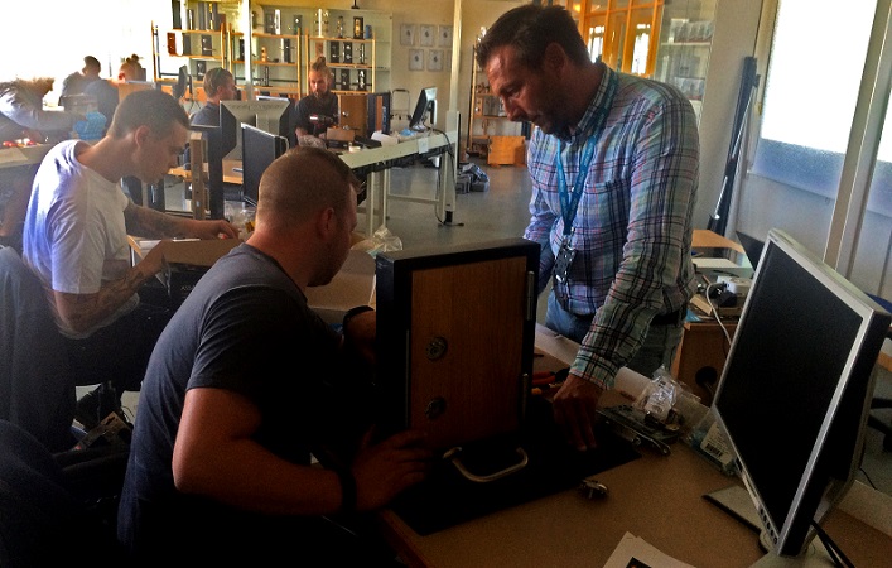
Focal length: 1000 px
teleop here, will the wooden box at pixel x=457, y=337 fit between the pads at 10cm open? No.
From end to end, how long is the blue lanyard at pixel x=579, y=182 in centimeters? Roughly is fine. 41
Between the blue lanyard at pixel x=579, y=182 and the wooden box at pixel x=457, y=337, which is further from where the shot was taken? blue lanyard
